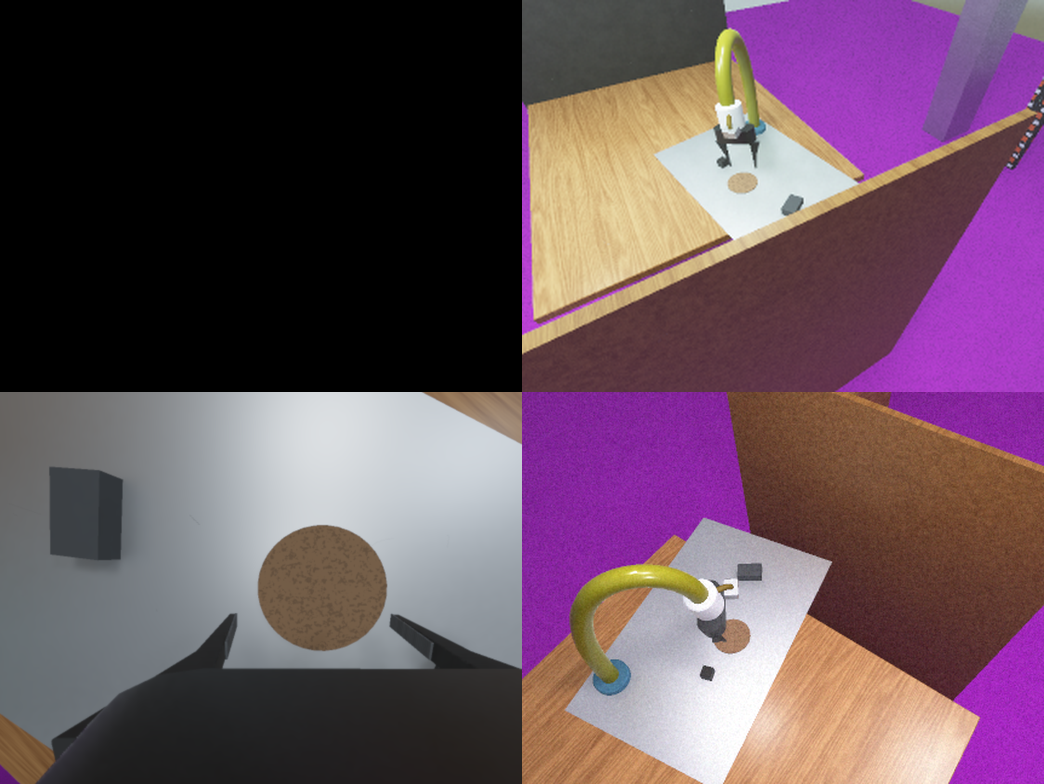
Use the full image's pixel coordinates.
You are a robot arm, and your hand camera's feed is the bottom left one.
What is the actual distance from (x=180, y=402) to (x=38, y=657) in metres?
0.27

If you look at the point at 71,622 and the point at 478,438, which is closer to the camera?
the point at 478,438

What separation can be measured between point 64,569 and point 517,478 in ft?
1.21

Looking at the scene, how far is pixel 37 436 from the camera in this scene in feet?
0.76

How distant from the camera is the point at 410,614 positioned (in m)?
0.19

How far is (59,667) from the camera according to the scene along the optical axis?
0.26 metres

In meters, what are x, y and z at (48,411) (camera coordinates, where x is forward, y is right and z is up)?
(0.227, -0.182, 0.152)

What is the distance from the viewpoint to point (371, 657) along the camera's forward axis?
8.03 inches

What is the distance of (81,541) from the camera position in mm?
209

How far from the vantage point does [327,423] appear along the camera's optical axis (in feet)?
0.61

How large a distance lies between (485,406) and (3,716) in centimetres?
51.2

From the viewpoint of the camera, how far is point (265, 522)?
0.673 ft

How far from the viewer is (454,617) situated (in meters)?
0.19

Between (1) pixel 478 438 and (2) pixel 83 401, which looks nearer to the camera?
(1) pixel 478 438

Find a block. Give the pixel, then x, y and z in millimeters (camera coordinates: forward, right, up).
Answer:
(86, 514), at (205, -135, 57)

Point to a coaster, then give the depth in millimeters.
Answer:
[323,587], 200 millimeters

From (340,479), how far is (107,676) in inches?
10.62

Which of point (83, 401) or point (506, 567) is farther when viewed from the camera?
point (83, 401)

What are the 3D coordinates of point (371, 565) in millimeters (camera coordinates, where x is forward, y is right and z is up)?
(191, 84, 17)
